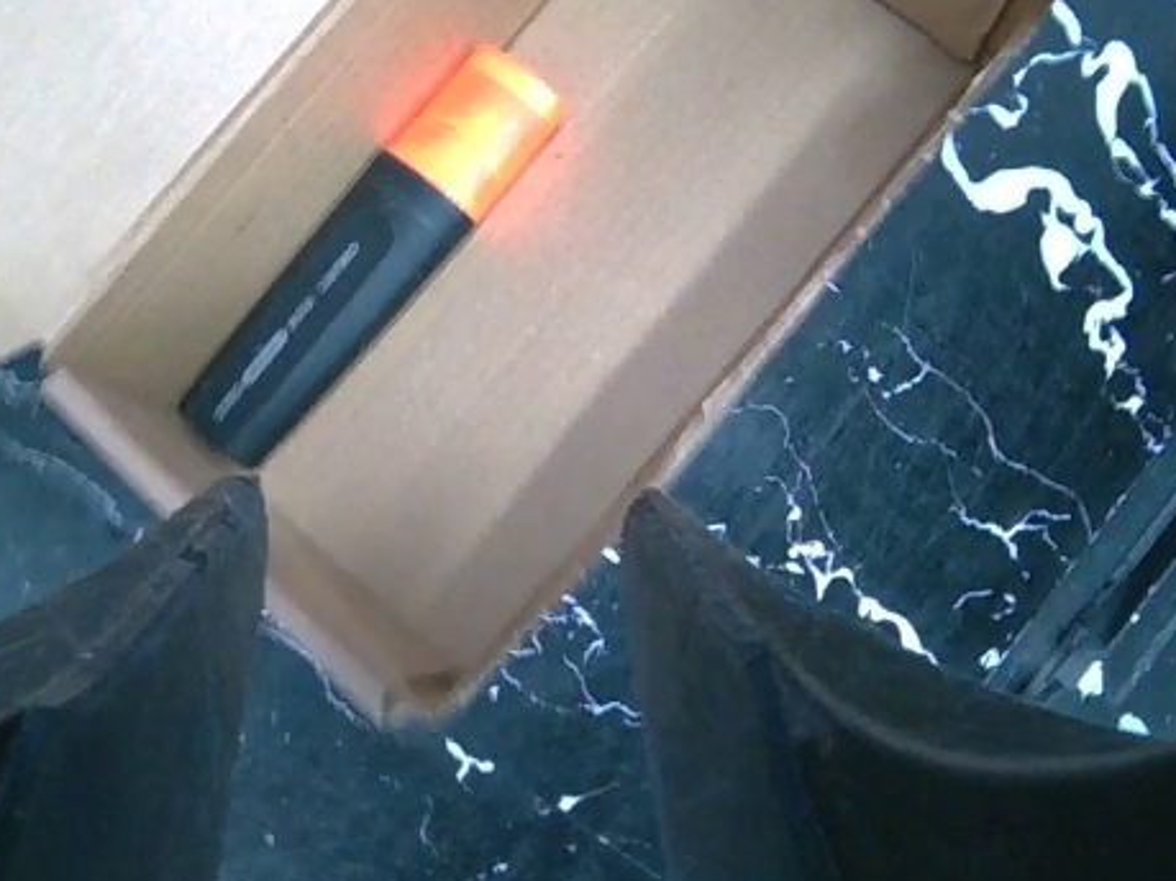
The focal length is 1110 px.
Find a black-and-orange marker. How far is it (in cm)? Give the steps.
Pixel: (434, 183)
Edge pixels: (326, 218), (410, 293)
Apparent size = sqrt((410 - 326)^2 + (293 - 218)^2) = 113 px
Actual size: about 2.5 cm
Distance from the camera = focal length * actual size / apparent size = 1110 * 2.5 / 113 = 24.6 cm
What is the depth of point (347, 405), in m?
0.242
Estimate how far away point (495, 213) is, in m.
0.242
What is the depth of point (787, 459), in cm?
30.5
